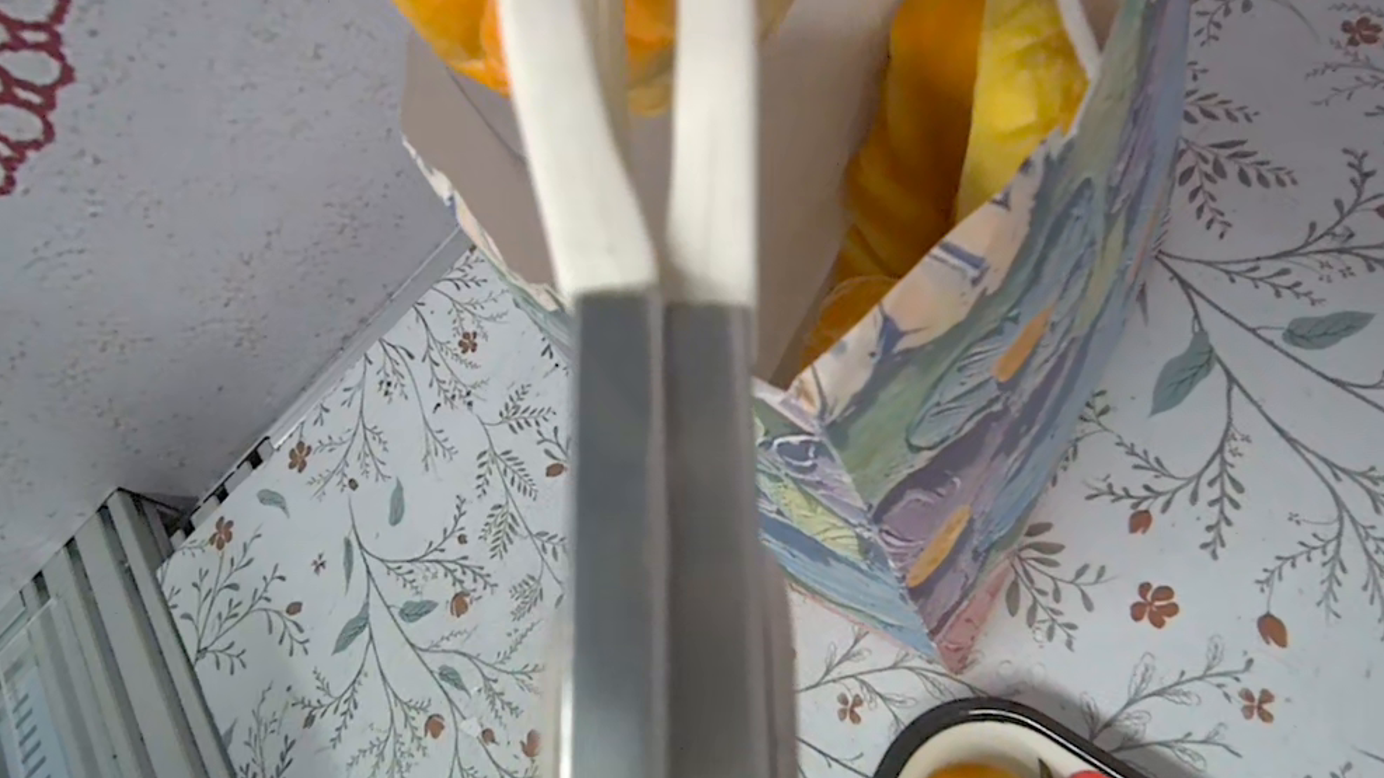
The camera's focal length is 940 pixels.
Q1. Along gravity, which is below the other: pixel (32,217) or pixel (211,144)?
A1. pixel (211,144)

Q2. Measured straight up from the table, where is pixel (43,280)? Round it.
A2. 12 centimetres

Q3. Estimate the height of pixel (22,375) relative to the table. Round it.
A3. 10 centimetres

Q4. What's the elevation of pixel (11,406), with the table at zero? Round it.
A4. 9 centimetres

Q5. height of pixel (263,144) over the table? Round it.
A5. 9 centimetres

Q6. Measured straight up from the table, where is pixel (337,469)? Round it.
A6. 0 centimetres

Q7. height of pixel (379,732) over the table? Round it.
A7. 0 centimetres

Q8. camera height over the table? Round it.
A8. 40 centimetres

